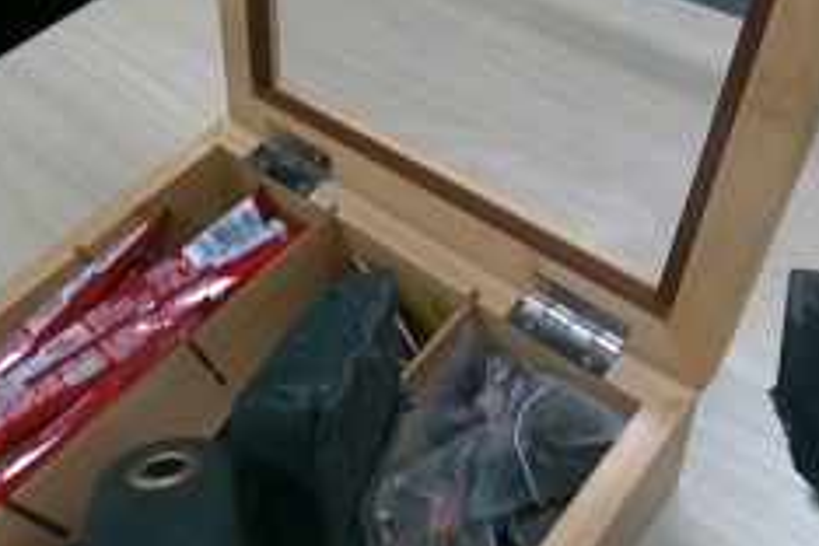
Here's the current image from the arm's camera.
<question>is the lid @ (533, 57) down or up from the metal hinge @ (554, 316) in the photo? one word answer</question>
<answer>up</answer>
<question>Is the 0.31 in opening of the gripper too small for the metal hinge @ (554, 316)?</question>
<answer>yes</answer>
